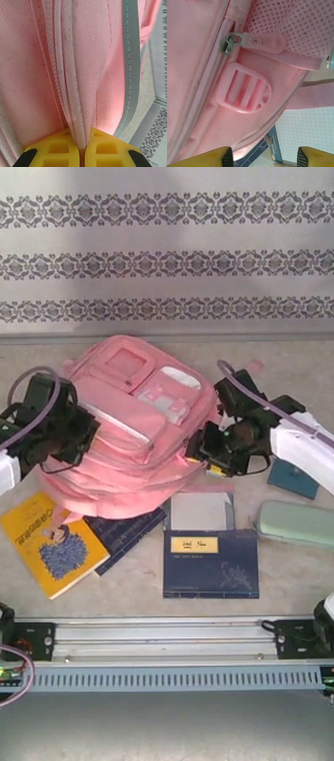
Q: By how much should the gripper move forward to bring its tips level with the strap buckle near x=244, y=92?
A: I'd say 1.5 in.
Q: In the image, to point at the strap buckle near x=244, y=92, up or down for the end effector?
A: Nudge it up.
Q: Horizontal alignment with the strap buckle near x=244, y=92 requires moving which way, left or right?
A: From what I can see, left.
